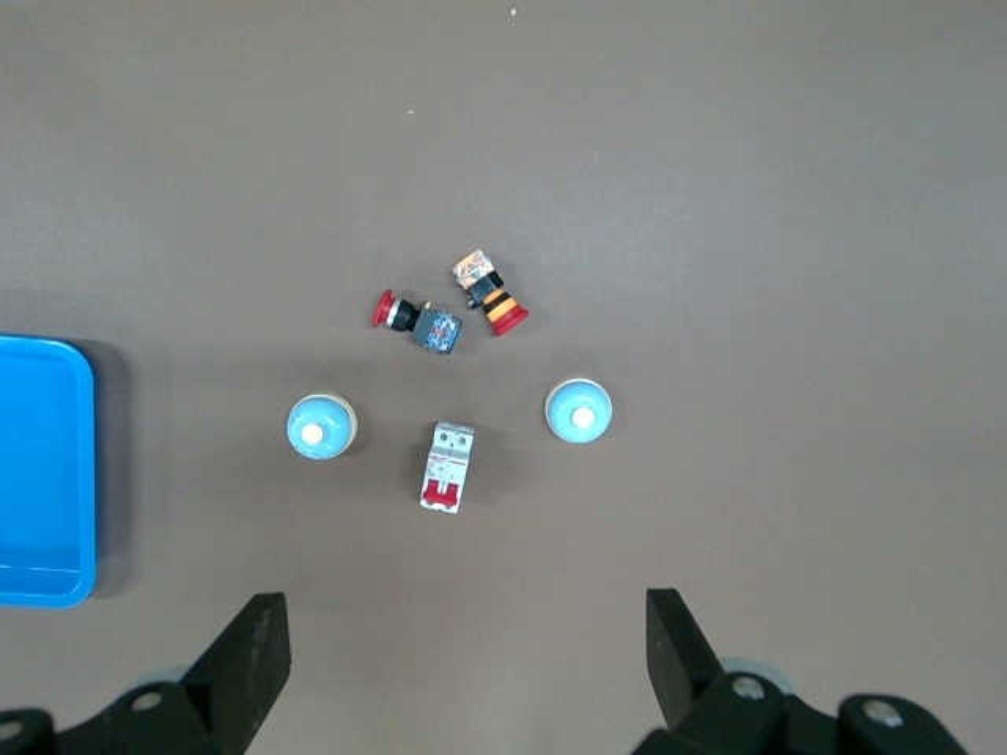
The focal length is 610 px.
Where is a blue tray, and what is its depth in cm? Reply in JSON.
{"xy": [47, 381], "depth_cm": 58.3}
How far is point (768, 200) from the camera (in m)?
0.573
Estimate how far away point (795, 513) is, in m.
0.620
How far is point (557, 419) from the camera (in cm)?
57.2
